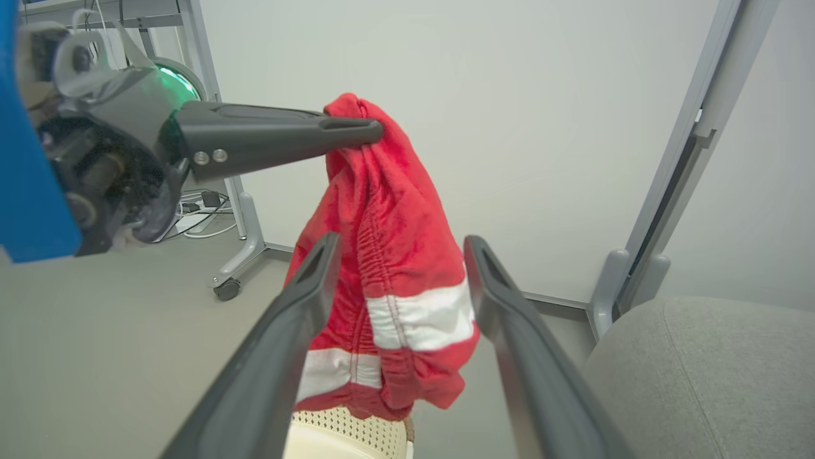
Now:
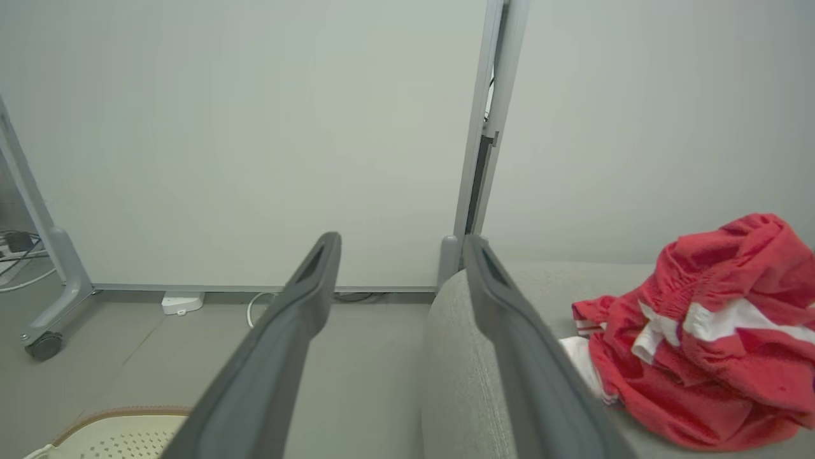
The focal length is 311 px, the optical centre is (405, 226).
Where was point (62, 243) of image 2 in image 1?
[247, 205]
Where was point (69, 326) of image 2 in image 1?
[245, 275]
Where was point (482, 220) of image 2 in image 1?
[666, 239]
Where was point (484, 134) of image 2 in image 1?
[694, 132]
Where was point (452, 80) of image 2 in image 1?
[665, 65]
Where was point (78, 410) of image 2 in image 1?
hidden
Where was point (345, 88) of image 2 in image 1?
[529, 74]
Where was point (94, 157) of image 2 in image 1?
hidden
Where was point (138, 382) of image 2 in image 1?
hidden
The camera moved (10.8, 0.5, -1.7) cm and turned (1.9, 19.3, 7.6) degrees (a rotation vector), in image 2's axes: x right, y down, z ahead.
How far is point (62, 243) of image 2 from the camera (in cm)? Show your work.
Match in image 1: (247, 205)
Lens distortion: too large to triangulate
Estimated depth ~ 70.2 cm
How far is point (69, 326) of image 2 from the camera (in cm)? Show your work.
Match in image 1: (245, 275)
Lens distortion: too large to triangulate
Estimated depth ~ 73.3 cm
